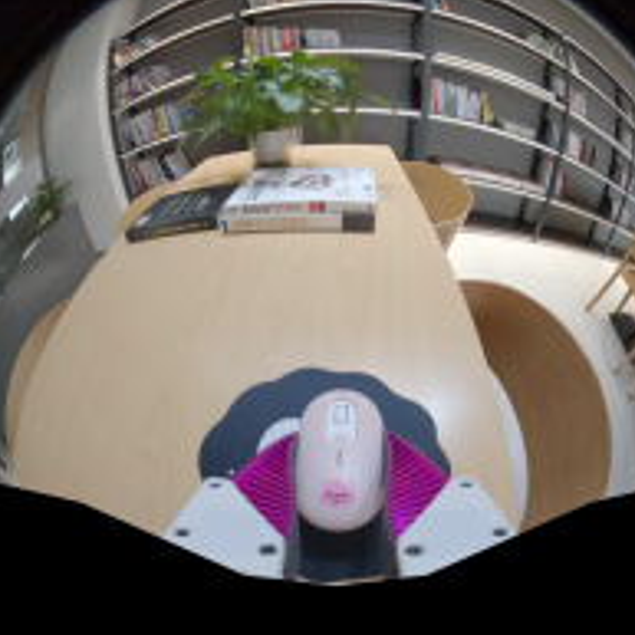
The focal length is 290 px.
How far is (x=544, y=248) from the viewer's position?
1.779m

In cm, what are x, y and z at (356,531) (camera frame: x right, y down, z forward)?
(2.8, 16.9, 18.0)

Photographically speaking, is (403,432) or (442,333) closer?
(403,432)

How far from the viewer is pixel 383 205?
0.539 meters

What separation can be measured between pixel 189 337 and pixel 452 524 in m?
0.336

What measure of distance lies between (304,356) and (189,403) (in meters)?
0.134

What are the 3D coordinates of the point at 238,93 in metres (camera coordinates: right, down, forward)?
(-0.180, -0.483, 0.458)

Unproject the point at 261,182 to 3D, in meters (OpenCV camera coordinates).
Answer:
(-0.116, -0.271, 0.528)

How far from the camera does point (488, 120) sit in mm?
1336

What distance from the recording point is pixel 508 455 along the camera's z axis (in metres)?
0.205

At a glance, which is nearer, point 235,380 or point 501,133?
point 235,380

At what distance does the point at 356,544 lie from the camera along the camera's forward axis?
0.563ft

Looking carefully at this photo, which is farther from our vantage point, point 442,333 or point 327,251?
point 327,251

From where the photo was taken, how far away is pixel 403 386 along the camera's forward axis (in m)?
0.271

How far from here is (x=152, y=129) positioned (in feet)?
4.974

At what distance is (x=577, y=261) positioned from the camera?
5.457ft

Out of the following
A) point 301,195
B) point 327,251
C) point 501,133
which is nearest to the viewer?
point 327,251

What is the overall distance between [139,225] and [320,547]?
64.9 cm

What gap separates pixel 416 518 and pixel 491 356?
46.7cm

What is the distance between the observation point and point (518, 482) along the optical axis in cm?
42.7

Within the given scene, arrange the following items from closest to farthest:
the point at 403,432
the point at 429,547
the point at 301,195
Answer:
1. the point at 429,547
2. the point at 403,432
3. the point at 301,195

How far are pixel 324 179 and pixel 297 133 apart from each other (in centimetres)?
154.4

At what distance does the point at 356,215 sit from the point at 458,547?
461mm
